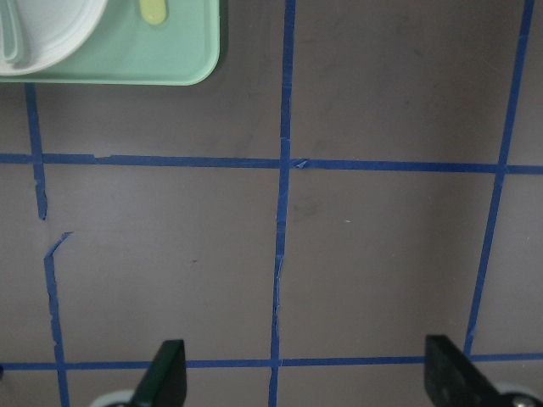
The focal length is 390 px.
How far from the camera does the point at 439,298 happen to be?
0.459m

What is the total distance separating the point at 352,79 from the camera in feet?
1.272

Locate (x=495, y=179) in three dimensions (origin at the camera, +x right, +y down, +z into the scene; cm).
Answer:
(24.3, -2.8, 42.7)

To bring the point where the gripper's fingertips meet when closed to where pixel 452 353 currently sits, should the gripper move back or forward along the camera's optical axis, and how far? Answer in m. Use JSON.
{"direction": "back", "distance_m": 0.032}

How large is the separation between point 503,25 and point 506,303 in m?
0.312

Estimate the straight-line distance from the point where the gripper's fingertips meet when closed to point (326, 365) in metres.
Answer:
0.341

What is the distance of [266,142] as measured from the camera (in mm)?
396

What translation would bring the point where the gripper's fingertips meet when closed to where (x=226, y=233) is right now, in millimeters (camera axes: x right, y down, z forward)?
(-61, -27, 257)

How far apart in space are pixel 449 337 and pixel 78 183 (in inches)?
17.82

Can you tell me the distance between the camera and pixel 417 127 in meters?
0.405

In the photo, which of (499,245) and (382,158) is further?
(499,245)

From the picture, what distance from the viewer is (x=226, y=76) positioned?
0.377 metres

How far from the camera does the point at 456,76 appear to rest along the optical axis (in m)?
0.395

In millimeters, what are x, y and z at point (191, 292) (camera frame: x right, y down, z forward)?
(-89, 96, 432)

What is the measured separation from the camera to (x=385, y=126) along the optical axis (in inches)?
15.83

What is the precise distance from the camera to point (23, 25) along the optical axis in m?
0.340

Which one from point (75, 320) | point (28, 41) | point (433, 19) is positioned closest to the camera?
point (28, 41)

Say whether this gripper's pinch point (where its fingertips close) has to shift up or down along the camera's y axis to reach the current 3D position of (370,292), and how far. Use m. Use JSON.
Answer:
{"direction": "down", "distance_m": 0.043}

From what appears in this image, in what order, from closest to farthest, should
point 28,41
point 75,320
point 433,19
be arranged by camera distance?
point 28,41
point 433,19
point 75,320

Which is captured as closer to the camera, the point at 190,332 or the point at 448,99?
the point at 448,99

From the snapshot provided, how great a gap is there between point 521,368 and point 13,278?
0.608 m

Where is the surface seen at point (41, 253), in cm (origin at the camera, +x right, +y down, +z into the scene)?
(-23.9, 5.1, 40.7)

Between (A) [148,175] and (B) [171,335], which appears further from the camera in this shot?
(B) [171,335]

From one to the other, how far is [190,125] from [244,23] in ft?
0.354

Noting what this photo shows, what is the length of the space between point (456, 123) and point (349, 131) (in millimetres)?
113

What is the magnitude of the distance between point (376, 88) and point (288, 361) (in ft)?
1.053

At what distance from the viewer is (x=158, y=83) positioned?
0.364 m
